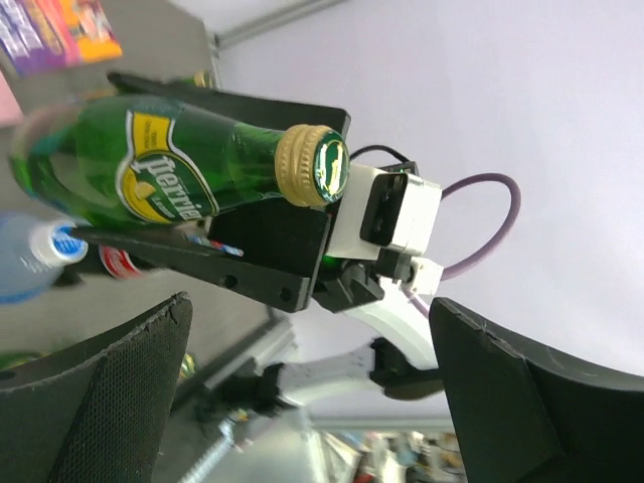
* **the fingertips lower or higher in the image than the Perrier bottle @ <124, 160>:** lower
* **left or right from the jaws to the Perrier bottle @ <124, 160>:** left
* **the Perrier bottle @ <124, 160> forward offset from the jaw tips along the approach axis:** 5 cm
